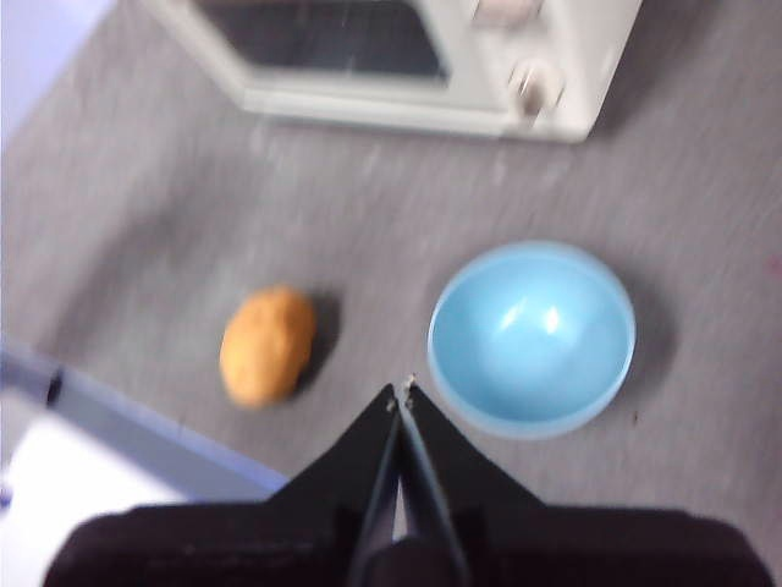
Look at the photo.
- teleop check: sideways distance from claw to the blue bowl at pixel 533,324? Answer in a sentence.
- The arm's lateral step to align the jaws with the blue bowl at pixel 533,324 is 9.2 centimeters to the right.
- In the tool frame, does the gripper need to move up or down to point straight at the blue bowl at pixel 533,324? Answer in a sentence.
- In the gripper frame, the vertical direction toward the blue bowl at pixel 533,324 is down.
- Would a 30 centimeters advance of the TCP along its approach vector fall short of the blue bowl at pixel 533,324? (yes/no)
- No.
